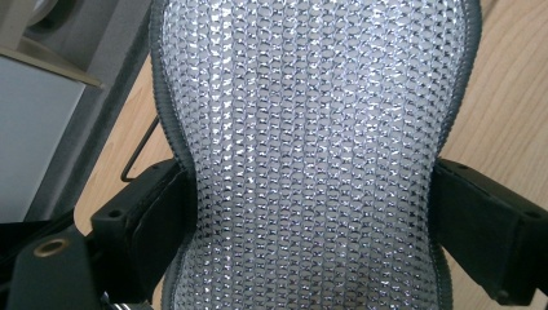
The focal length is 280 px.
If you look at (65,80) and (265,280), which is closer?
(265,280)

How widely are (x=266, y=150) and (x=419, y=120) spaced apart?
0.141ft

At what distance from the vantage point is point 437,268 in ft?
0.280

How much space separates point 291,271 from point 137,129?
349 millimetres

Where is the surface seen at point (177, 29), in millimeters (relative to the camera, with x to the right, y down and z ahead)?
(-26, -34, 75)

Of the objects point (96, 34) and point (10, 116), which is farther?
point (96, 34)

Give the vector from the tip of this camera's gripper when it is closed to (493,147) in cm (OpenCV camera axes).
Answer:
(16.6, -1.3, 11.0)

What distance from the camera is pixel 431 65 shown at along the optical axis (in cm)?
7.5

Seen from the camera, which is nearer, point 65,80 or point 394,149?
point 394,149

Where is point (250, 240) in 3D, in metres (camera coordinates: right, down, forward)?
(-0.007, 0.025, 0.083)

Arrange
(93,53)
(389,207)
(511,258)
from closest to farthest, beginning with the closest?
(511,258) < (389,207) < (93,53)

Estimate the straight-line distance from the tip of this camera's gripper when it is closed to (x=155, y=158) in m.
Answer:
0.291

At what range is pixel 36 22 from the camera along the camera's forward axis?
142.9cm

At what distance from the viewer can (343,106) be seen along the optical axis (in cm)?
7.7

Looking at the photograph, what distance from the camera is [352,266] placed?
0.083m

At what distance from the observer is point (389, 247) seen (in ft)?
0.273

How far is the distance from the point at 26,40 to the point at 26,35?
0.182 metres

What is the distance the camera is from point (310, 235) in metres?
0.082

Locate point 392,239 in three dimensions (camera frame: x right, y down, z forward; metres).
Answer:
(0.035, 0.025, 0.083)

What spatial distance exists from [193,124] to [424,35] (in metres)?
0.067

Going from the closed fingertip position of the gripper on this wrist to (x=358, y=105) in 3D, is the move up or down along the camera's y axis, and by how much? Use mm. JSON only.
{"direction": "up", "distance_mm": 21}

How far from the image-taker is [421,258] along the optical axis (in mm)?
85

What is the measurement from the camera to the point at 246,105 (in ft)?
0.252

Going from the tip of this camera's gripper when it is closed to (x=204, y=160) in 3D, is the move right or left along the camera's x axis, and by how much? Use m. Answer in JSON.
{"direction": "left", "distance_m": 0.030}

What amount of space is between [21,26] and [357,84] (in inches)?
50.44

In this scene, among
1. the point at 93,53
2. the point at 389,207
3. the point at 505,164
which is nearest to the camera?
the point at 389,207
